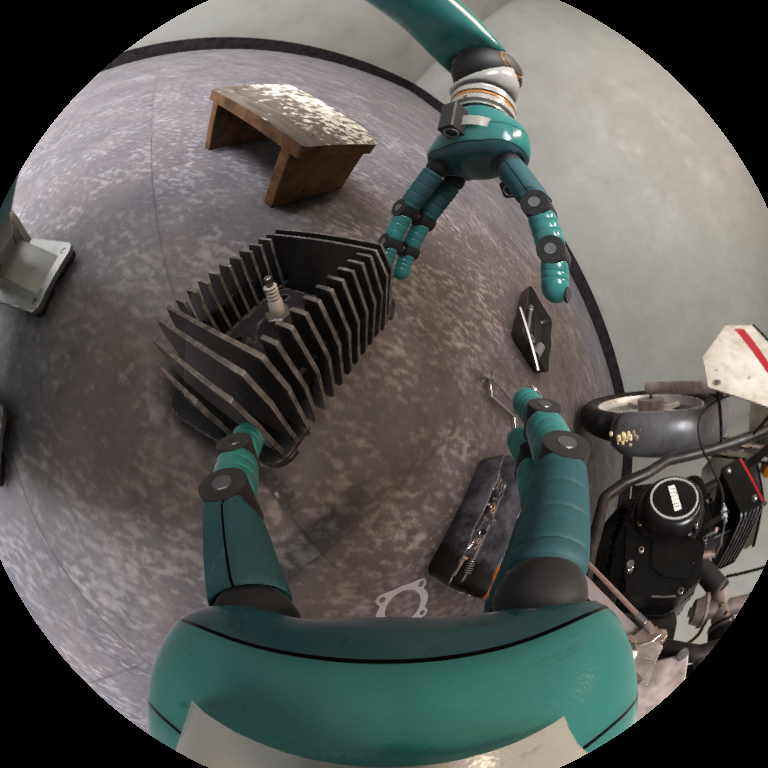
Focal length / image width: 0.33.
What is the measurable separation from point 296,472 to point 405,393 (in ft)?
0.550

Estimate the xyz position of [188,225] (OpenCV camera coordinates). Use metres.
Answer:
(-0.250, -0.203, 0.212)

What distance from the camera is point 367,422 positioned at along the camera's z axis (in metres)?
0.291

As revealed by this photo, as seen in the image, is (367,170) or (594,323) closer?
(367,170)

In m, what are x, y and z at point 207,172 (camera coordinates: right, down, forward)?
(-0.278, -0.333, 0.230)

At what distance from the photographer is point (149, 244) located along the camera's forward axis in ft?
0.593

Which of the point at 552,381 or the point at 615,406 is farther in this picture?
the point at 615,406

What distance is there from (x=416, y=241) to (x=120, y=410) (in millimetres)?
327

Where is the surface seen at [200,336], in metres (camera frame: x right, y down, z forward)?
(-0.121, -0.031, 0.136)

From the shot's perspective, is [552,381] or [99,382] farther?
[552,381]

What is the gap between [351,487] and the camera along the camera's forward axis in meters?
0.261

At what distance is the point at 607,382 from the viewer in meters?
1.353

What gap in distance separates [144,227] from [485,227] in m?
0.842

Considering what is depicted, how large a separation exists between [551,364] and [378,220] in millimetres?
623

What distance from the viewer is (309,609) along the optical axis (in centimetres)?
19.4

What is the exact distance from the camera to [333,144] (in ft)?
0.691

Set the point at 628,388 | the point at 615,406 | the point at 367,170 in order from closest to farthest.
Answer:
the point at 367,170, the point at 615,406, the point at 628,388

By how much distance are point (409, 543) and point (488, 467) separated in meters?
0.160

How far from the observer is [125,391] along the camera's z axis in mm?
155

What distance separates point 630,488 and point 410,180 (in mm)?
2364

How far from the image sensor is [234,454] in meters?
0.091

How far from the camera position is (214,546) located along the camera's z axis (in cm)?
4.6

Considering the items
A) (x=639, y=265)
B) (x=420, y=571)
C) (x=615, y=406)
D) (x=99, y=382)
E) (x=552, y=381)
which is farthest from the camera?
(x=639, y=265)
